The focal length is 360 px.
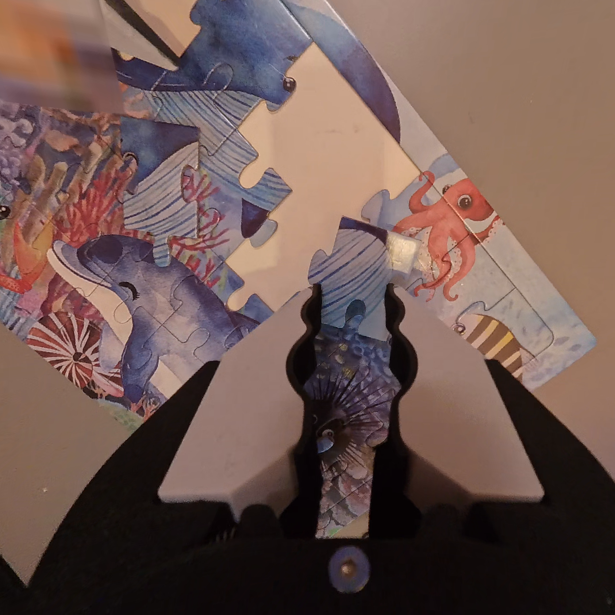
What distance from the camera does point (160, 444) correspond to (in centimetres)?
7.4

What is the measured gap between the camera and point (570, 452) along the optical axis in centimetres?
6.3

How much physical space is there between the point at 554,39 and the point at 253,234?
0.15 m

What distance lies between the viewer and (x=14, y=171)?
185mm

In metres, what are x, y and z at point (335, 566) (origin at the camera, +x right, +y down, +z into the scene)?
(0.004, 0.037, 0.049)

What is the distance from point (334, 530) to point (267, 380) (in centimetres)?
16.4

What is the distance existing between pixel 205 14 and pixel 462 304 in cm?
16.3

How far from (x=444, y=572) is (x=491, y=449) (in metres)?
0.03

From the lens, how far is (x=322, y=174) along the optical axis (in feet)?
0.53

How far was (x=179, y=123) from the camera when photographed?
16.7 cm

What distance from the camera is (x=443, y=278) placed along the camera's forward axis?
0.529 feet

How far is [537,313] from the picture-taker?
0.16 m

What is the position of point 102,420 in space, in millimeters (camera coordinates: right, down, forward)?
(-109, 63, 211)

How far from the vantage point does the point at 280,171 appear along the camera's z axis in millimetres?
165

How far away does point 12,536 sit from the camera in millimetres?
242

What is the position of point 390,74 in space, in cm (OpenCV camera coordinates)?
(3.6, -9.6, 14.7)

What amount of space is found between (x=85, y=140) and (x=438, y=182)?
15.7 centimetres

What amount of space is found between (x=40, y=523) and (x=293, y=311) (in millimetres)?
237
